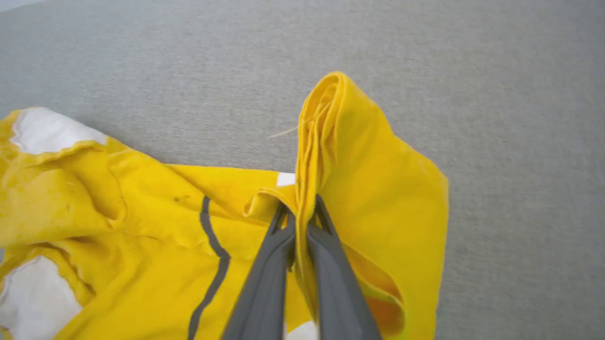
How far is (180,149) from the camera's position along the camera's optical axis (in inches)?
7.46

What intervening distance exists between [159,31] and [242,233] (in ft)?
0.83

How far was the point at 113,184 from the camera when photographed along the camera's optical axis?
165 mm

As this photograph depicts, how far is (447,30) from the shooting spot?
20.8cm

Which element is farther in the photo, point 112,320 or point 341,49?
point 341,49

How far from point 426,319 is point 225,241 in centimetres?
13.1

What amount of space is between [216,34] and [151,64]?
7.2cm

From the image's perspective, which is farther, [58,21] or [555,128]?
[58,21]

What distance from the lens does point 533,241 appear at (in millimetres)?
141

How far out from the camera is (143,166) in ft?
0.55

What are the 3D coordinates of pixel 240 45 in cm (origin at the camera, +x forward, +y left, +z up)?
(22.6, 5.8, 12.1)

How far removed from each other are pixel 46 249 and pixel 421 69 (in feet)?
1.05

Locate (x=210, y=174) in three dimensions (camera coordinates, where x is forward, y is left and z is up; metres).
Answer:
(0.171, 0.066, -0.004)

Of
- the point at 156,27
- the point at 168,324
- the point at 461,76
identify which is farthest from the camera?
the point at 156,27

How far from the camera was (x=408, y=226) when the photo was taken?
137 mm

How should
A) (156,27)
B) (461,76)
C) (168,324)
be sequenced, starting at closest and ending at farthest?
(168,324) < (461,76) < (156,27)

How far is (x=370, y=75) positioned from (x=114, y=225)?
0.740ft

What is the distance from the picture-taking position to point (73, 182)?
0.525 feet

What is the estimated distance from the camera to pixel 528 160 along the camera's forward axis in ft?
0.51

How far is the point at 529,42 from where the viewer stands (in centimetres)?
19.6

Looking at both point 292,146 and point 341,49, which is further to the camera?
point 341,49

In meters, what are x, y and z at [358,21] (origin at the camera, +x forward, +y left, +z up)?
(0.223, -0.056, 0.142)

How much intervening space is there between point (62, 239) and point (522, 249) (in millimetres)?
305
